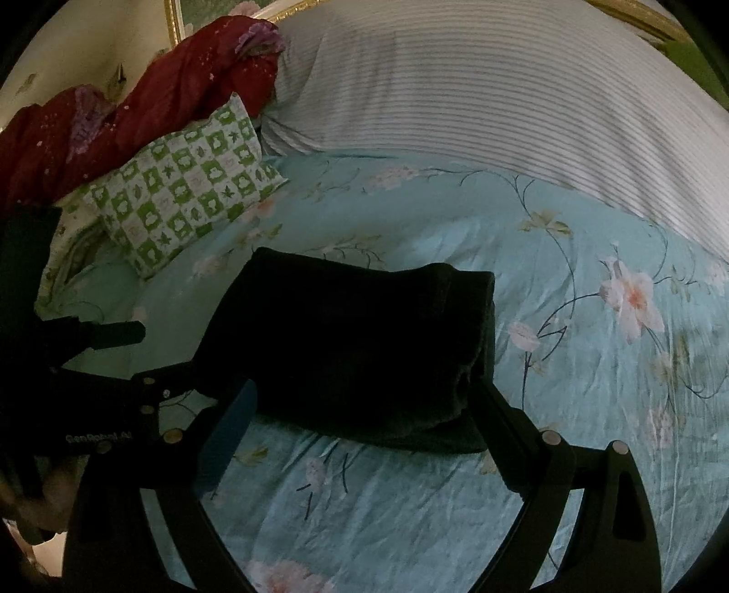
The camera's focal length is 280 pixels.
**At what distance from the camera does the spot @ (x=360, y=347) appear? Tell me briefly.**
184 mm, roughly.

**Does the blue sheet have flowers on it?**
Yes, it does.

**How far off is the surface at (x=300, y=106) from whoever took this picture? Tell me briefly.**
Close to 438 mm.

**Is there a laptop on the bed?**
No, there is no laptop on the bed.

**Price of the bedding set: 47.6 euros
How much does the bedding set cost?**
47.6 euros

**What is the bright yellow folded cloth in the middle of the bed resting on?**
The folded cloth is black, not yellow; it rests on a blue floral sheet.

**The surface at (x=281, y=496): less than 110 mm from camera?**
no

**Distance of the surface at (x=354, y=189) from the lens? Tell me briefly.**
The camera is 399 mm from the surface at (x=354, y=189).

